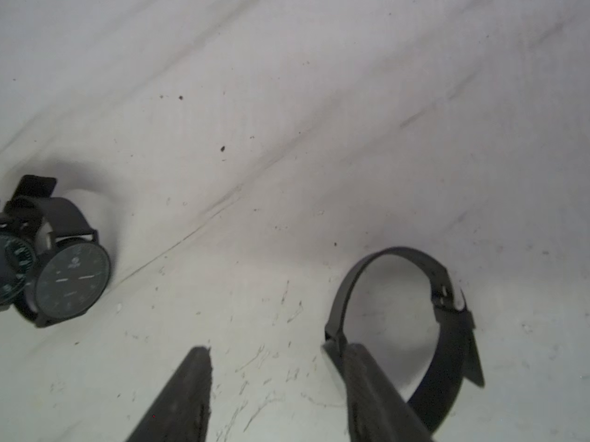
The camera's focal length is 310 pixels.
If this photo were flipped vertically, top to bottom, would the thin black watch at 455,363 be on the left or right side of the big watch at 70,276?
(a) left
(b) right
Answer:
(b) right
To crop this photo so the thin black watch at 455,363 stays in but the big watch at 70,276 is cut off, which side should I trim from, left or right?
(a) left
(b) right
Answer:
(a) left
